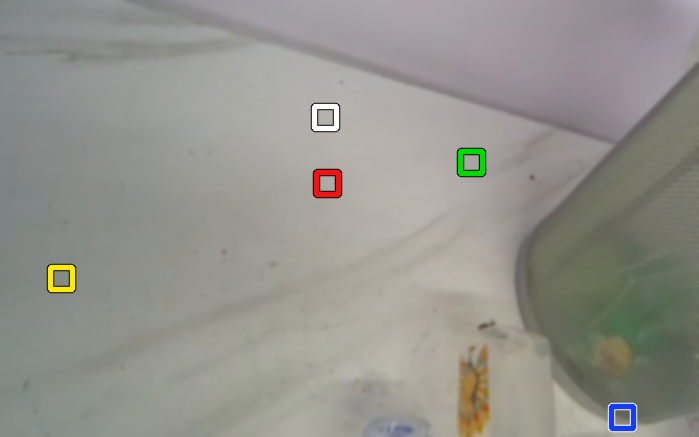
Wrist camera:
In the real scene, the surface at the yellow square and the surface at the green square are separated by 36.5 centimeters, point to point.
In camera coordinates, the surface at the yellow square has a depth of 34.1 centimeters.
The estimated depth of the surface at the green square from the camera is 51.4 centimeters.
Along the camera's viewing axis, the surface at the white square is 47.8 centimeters out.
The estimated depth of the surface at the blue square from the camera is 39.0 centimeters.
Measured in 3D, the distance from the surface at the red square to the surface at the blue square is 32.6 centimeters.
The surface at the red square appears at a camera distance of 44.1 centimeters.
